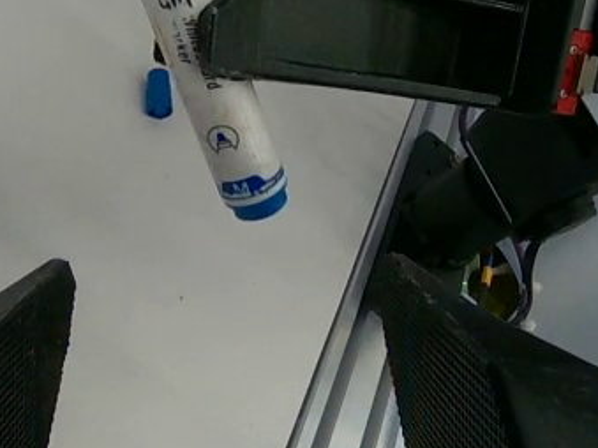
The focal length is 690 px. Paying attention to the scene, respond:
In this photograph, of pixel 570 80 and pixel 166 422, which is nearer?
pixel 570 80

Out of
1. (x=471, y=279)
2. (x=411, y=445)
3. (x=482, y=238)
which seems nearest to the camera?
(x=411, y=445)

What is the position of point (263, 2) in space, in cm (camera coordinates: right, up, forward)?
(-0.7, 4.5, 13.8)

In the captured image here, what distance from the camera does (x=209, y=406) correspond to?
0.365 m

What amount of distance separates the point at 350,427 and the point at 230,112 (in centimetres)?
31.0

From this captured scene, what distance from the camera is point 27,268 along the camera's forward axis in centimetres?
33.7

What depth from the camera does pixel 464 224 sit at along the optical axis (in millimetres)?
488

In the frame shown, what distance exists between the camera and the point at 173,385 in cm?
35.8

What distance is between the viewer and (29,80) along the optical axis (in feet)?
1.270

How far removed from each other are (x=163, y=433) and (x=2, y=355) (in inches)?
10.08

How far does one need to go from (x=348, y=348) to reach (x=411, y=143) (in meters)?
0.217

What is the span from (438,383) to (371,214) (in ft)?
1.353

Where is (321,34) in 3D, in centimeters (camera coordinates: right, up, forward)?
(0.5, 4.2, 15.0)

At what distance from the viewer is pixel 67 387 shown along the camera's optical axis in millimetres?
323

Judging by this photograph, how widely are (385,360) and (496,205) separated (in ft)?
0.410

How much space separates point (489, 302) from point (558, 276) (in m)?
0.115

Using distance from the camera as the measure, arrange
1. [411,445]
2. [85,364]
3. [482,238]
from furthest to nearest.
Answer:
[482,238]
[85,364]
[411,445]

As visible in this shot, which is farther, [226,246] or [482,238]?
[482,238]

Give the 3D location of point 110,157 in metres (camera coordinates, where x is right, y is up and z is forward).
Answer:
(-0.112, 0.039, 0.397)

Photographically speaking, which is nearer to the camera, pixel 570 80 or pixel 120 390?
pixel 570 80

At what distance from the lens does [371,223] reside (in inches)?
20.33

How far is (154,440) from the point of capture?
338mm

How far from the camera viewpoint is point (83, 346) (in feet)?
1.103
